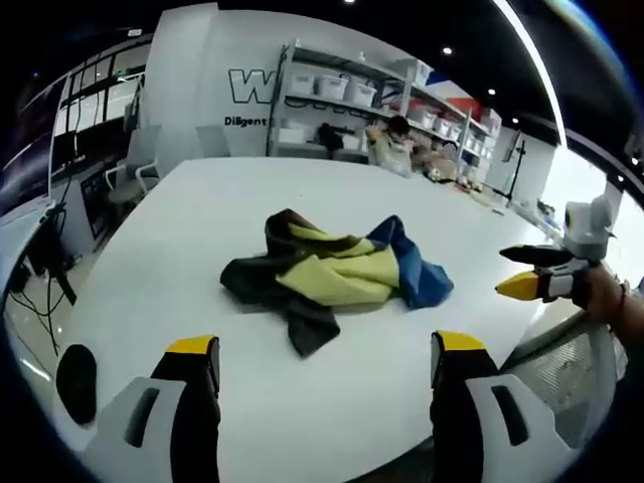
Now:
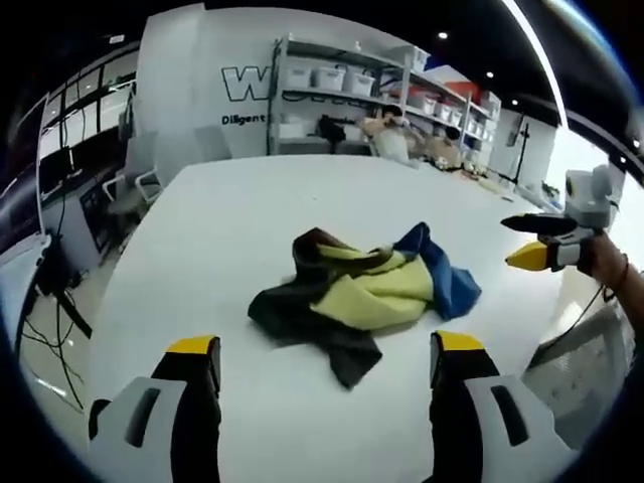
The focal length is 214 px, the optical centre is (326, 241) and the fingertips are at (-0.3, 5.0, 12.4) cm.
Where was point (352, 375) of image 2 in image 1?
[308, 344]
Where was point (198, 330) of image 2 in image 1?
[175, 298]
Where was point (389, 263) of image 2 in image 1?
[357, 248]
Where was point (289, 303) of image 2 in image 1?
[258, 274]
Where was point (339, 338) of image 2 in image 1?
[294, 304]
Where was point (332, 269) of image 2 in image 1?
[301, 248]
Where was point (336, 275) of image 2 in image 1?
[304, 254]
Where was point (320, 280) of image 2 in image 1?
[287, 254]
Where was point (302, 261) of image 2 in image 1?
[272, 236]
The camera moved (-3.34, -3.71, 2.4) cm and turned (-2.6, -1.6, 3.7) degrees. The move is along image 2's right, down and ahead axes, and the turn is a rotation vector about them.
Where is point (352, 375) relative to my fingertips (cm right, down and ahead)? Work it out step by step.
In image 1: (308, 344)
Lens distortion: too large to triangulate
Estimated depth ≈ 18.9 cm
Right of the camera ≈ 2.7 cm
Down from the camera ≈ 13.9 cm
From the fingertips = (right, down, depth) − fingertips = (2.7, 13.9, 18.9) − (-0.3, 5.0, 12.4) = (3.0, 8.9, 6.5) cm
Between the fingers? no
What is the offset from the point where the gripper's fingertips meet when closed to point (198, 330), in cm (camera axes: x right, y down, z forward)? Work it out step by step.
In image 1: (175, 298)
Lens distortion: too large to triangulate
Estimated depth ≈ 21.2 cm
Right of the camera ≈ -15.8 cm
Down from the camera ≈ 11.0 cm
From the fingertips = (right, down, depth) − fingertips = (-15.8, 11.0, 21.2) − (-0.3, 5.0, 12.4) = (-15.5, 6.0, 8.8) cm
Between the fingers? no
